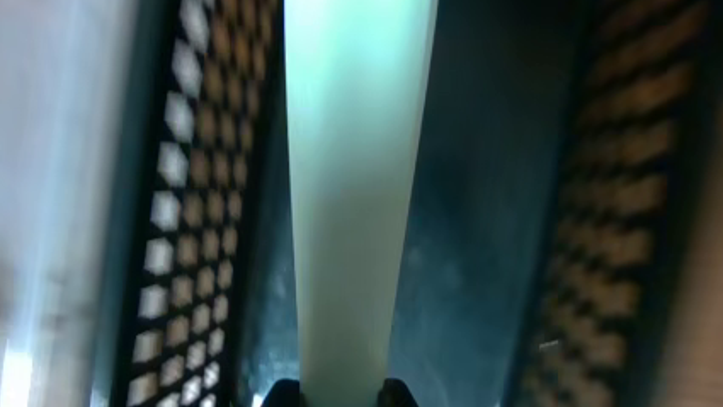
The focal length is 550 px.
* **depth difference (pixel (461, 355) farther than pixel (652, 137)):** 5 cm
* **pixel (548, 377) compared to pixel (621, 315), nearer:** Pixel (621, 315)
* **measured depth of pixel (478, 167):** 19 cm
* **pixel (402, 123) depth (from camera):** 8 cm
* **point-to-point distance pixel (548, 377)–pixel (186, 378):** 11 cm
* **depth reading for pixel (186, 378):** 17 cm
